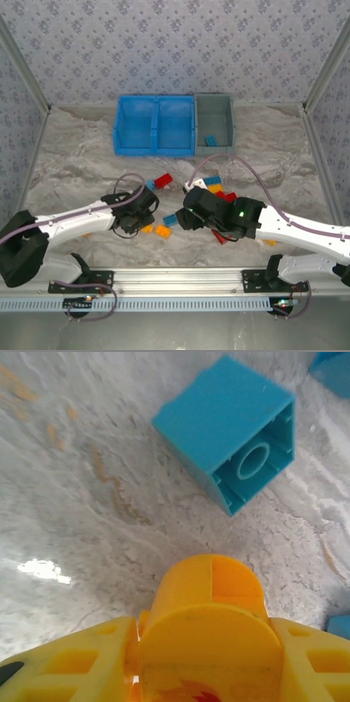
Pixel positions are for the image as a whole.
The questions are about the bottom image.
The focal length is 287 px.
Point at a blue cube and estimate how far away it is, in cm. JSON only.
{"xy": [230, 425], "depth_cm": 7.7}
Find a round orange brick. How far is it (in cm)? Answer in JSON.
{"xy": [209, 596], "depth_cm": 7.5}
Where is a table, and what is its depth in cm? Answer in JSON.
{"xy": [48, 498], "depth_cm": 9.6}
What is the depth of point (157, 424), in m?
0.09
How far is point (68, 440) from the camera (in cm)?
9.3
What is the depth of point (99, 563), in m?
0.11
